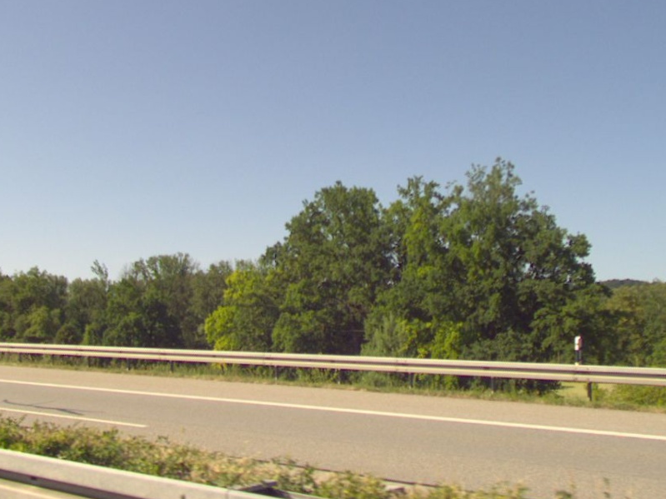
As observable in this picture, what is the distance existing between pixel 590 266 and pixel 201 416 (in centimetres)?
7111

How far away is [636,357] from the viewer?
18514mm

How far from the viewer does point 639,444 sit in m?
11.4

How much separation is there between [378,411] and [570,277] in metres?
65.0

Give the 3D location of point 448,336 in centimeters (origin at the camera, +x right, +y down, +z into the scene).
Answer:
(1063, 807, 7963)

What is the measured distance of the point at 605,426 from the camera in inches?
520

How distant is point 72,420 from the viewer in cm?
1384

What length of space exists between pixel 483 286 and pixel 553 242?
7716 millimetres

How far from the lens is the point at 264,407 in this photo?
15.8 meters

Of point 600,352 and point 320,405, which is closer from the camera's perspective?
point 320,405

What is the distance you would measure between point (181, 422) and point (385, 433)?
3.50 m

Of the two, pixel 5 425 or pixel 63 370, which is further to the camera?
pixel 63 370

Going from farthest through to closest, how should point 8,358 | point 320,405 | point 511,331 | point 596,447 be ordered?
point 511,331 > point 8,358 > point 320,405 > point 596,447

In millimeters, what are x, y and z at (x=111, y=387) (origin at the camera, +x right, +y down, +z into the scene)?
(-5482, 3329, 19945)

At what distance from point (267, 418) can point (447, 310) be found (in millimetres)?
63857

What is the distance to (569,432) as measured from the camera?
1249 cm

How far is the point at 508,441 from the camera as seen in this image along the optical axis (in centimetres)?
1162

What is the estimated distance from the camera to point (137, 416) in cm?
1425

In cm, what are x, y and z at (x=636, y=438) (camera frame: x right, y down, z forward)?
(413, 255, 1181)

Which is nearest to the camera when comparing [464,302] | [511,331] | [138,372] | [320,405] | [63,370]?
[320,405]

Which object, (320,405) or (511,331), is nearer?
(320,405)

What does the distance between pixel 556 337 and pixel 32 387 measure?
5972cm

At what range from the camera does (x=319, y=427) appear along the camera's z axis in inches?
510
